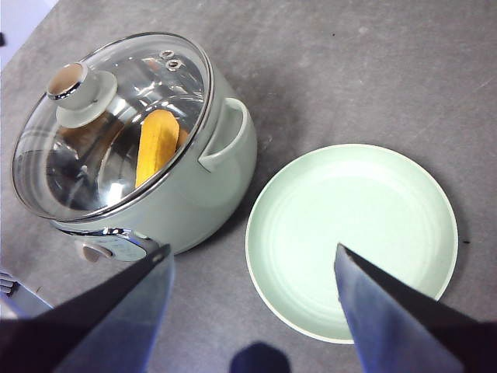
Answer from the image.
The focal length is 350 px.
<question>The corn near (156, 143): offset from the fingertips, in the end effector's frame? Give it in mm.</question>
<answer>left 114, down 30, forward 284</answer>
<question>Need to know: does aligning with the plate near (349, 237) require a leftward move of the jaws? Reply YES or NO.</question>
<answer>NO</answer>
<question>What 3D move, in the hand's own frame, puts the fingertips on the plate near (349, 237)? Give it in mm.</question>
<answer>right 99, down 108, forward 202</answer>
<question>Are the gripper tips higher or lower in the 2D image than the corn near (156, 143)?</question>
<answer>lower</answer>
